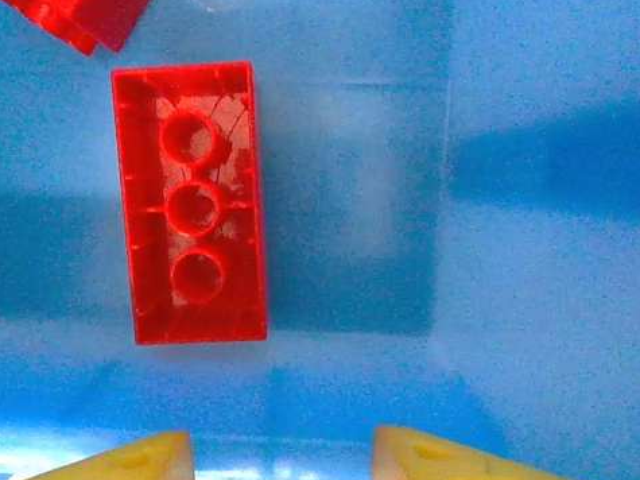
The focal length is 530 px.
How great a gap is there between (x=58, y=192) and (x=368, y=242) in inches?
3.40

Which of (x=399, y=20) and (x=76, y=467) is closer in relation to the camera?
(x=76, y=467)

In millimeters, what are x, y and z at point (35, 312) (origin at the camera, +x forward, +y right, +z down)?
(144, -82, 21)

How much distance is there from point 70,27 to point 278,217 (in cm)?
6.9

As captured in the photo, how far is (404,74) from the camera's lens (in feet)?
0.465

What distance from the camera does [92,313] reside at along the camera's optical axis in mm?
144

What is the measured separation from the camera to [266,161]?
0.141 m

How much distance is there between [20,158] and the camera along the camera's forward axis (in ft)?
0.455

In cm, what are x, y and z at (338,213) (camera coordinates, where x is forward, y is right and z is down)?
(14.4, 0.5, -0.7)

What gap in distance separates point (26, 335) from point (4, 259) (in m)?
0.022

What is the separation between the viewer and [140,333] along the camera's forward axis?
121mm

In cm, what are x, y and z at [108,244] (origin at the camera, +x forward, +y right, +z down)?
(14.2, -5.9, 0.1)

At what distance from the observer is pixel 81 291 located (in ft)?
0.470

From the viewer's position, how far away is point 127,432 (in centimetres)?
10.1

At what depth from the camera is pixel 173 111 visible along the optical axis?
0.132 m

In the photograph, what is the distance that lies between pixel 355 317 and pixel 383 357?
14 mm

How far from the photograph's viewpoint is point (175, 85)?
0.123 m

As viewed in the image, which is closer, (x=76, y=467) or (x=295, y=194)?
(x=76, y=467)

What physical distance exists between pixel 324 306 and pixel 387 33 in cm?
7.5

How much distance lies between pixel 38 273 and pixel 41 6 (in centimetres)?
7.0

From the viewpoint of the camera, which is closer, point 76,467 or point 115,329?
point 76,467
